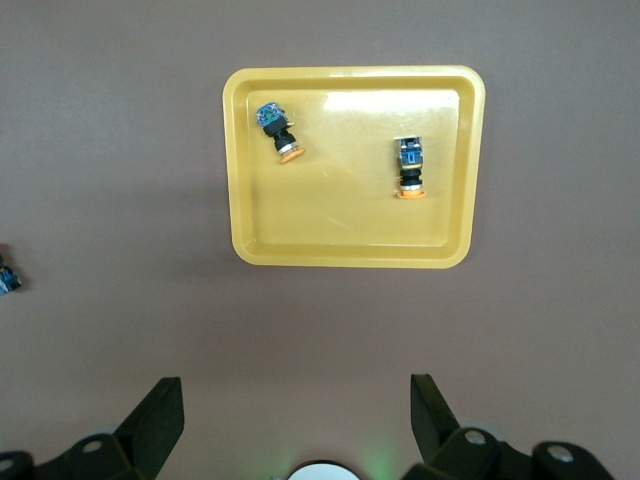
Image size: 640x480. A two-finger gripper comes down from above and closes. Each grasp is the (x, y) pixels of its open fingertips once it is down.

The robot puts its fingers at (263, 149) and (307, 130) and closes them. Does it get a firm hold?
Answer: Yes

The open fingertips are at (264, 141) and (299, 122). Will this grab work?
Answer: Yes

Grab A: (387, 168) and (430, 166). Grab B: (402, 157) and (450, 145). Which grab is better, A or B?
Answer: A

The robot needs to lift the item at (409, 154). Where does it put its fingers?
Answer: [[391, 169], [427, 165]]

